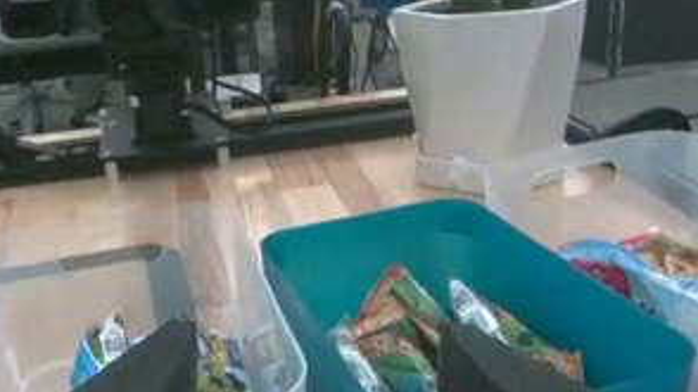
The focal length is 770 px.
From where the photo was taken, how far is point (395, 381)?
0.367m

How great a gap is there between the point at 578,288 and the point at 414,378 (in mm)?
85

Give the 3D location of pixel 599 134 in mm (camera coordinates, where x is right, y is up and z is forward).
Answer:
(210, 52, 694)

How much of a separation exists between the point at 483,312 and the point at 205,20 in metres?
0.316

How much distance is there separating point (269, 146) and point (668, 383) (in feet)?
1.796

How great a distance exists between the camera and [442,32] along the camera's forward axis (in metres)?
0.609

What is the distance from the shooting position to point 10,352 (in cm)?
40.6

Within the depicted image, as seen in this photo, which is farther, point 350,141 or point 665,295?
point 350,141

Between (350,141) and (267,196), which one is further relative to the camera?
(350,141)

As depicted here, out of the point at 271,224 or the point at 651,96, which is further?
the point at 651,96

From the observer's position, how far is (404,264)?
45.2cm

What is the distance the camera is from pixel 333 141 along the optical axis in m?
0.804

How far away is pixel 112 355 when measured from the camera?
0.345 m

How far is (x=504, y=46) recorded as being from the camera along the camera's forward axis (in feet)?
1.969

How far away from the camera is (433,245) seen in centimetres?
45.6

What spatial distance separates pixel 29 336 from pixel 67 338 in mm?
23

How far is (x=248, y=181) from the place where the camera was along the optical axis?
0.709 metres

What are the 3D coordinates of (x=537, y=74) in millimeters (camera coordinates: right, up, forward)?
(140, 91, 612)

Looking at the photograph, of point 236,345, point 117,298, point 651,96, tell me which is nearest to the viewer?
point 236,345

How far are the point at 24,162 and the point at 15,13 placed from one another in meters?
0.245

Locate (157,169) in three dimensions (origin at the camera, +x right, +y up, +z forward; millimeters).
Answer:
(-191, 26, 753)

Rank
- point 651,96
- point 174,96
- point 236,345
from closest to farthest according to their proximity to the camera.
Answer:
point 236,345
point 174,96
point 651,96

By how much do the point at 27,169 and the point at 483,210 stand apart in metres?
0.500
